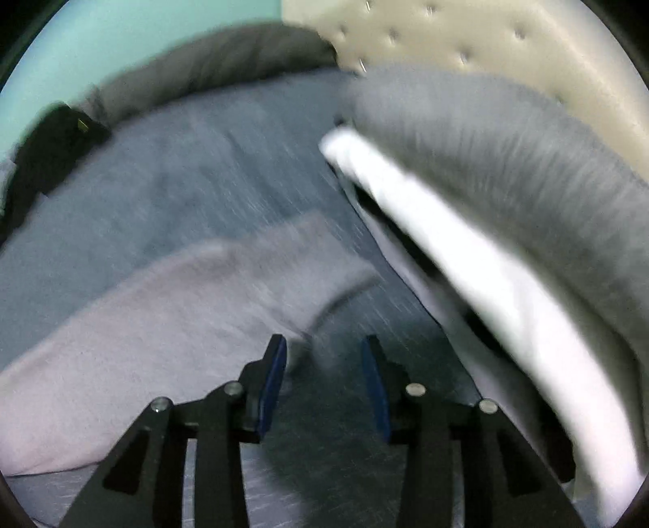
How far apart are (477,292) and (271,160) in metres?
0.282

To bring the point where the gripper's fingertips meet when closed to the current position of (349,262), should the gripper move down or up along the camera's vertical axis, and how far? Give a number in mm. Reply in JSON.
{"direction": "up", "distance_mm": 50}

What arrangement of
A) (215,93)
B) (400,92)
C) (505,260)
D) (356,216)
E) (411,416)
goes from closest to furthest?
(411,416), (505,260), (400,92), (356,216), (215,93)

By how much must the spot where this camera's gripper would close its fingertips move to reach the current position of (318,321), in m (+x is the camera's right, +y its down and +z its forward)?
(-0.005, -0.007, 0.042)

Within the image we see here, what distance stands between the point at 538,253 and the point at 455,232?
4.8 centimetres

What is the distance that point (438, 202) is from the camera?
127 millimetres

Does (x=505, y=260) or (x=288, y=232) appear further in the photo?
(x=288, y=232)

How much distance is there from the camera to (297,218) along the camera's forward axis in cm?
23.1

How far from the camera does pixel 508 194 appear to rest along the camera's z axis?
0.077 meters

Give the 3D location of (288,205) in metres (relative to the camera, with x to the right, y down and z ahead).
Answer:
(-0.035, -0.073, 0.241)

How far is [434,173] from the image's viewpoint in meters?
0.120

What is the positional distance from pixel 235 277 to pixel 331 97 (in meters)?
0.460

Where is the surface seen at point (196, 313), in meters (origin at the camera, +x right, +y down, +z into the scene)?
(-0.091, 0.025, 0.161)

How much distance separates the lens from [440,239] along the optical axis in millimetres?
120

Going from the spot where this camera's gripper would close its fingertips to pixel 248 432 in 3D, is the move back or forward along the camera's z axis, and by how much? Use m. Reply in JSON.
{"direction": "back", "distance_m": 0.066}

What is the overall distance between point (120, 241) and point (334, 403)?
0.886ft

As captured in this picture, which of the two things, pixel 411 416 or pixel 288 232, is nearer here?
pixel 411 416

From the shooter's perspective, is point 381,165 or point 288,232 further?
point 288,232

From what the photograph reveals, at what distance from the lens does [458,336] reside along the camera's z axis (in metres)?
0.150

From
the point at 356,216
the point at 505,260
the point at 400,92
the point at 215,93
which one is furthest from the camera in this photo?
the point at 215,93

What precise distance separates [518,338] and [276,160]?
1.008 ft

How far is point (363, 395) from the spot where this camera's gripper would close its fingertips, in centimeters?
4.5

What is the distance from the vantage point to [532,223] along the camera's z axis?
2.78 inches

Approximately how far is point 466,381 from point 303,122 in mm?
421

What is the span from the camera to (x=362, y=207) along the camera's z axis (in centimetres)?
21.7

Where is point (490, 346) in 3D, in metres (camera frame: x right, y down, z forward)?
(0.105, 0.042, 0.129)

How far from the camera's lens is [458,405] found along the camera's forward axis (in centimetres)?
7.0
